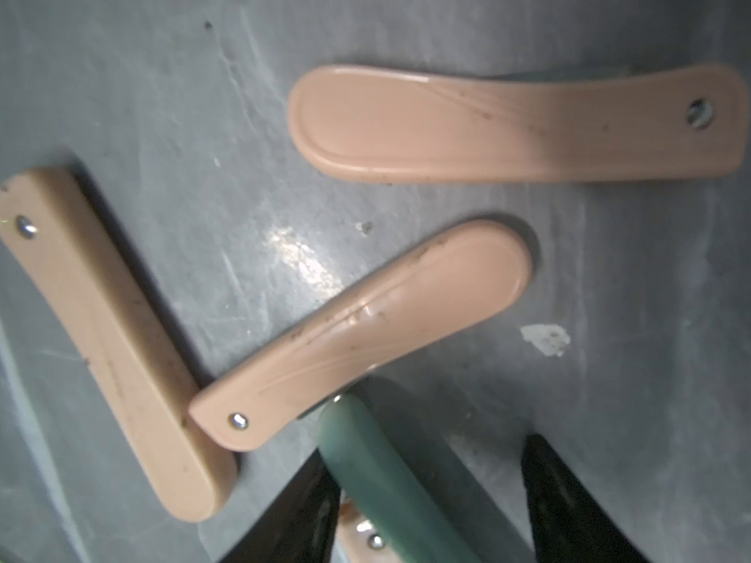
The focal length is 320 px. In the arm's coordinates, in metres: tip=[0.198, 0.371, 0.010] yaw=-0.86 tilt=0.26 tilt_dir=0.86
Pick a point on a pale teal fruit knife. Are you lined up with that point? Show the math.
Pale teal fruit knife: pixel (373, 468)
Where the gripper would land: (424, 454)
Error right in the picture ~ -0.012 m
Error up in the picture ~ 0.009 m, after correcting for the viewing angle (in raw pixels, the point is below the landing spot)
Picture right, in the arm's axes = (cos(yaw), sin(yaw)) = (cos(-0.86), sin(-0.86)) = (0.652, -0.758)
Picture up, in the arm's axes = (-sin(yaw), cos(yaw)) = (0.758, 0.652)
Move = error right * picture right + error up * picture up = -0.012 * (0.652, -0.758) + 0.009 * (0.758, 0.652) = (-0.001, 0.015) m
New position = tip + move = (0.198, 0.371) + (-0.001, 0.015) = (0.197, 0.386) m
Length of the move = sqrt((-0.001)**2 + 0.015**2) = 0.015 m
Lined up (within 0.02 m)? 0.015 < 0.02, so yes
